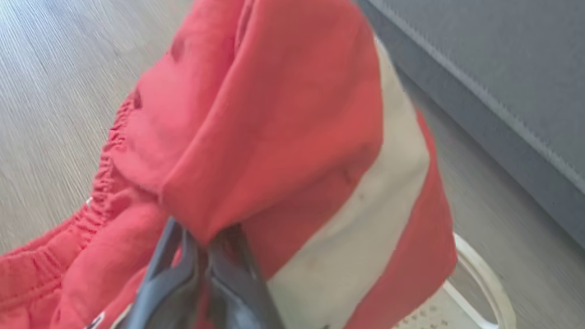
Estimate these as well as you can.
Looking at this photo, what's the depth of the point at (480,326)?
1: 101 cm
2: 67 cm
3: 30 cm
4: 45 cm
3
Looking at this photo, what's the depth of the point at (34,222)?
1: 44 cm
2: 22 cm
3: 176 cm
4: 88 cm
1
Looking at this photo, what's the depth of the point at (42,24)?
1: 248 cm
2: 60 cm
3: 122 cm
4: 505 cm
2
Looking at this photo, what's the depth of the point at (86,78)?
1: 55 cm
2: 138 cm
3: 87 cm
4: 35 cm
1
